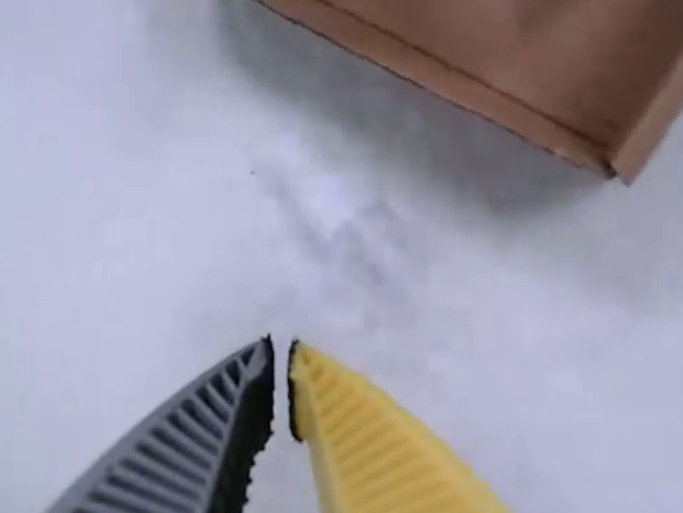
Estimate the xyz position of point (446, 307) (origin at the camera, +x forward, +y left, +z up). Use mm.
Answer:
(194, -33, -16)

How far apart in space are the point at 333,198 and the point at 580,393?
0.314 ft

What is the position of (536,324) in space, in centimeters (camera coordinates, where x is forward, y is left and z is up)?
(18.3, -5.7, -2.0)

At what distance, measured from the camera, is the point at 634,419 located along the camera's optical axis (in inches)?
6.94

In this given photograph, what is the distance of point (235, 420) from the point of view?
0.337ft

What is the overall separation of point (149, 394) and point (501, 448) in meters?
0.144

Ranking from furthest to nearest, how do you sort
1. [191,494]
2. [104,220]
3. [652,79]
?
[104,220] → [652,79] → [191,494]

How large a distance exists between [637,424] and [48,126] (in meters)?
0.239

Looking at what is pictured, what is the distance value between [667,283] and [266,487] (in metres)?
0.159

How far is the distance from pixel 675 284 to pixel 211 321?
6.08 inches

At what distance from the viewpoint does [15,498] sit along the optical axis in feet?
1.010

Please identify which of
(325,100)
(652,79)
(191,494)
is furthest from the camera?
(325,100)

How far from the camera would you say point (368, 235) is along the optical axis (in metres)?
0.200

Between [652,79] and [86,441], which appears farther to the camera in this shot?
[86,441]

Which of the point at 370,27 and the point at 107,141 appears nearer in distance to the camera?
the point at 370,27

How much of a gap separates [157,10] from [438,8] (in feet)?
0.336

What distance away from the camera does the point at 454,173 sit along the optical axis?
18.5 cm

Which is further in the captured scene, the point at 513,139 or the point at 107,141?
the point at 107,141

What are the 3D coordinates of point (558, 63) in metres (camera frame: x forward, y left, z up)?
(0.165, -0.057, 0.051)

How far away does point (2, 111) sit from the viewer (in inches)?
10.22

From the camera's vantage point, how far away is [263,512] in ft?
0.788

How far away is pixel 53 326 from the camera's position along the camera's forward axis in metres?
0.272

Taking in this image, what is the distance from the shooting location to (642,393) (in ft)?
0.572
